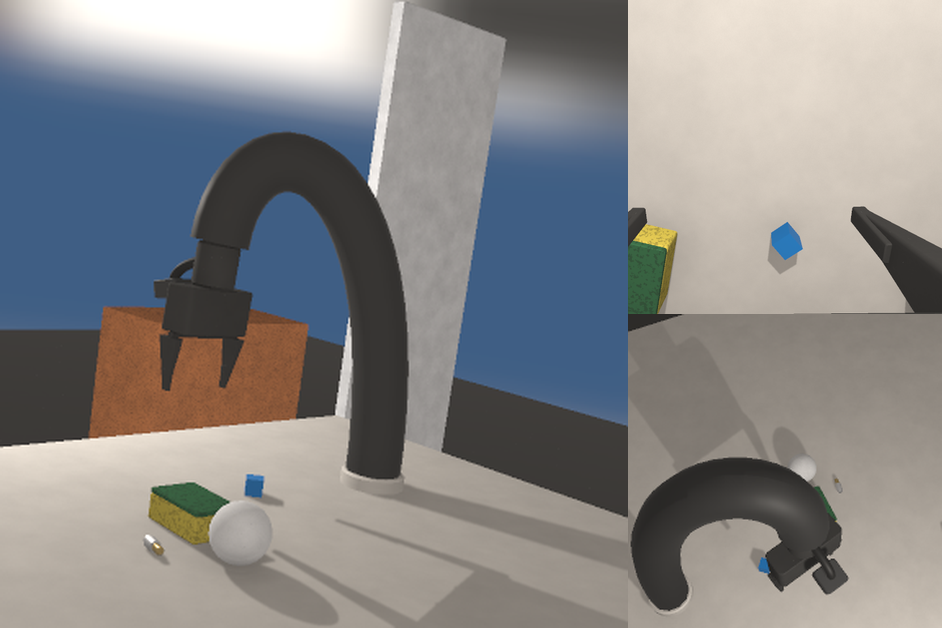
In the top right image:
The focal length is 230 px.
gripper has to go right for the sponge @ (641, 273)?
Answer:
no
Which way in the onboard image, up or down, gets the tool pointing at the sponge @ (641, 273)? Answer in a sentence.
Answer:
Camera frame says down.
how much distance between gripper fingers and the block @ (786, 240)
(in centimetres) Answer in a sentence.
Answer:
That's about 13.5 cm.
Tool tip moves 18 cm along its heading. Still short of the sponge @ (641, 273) afterwards?
Answer:
no
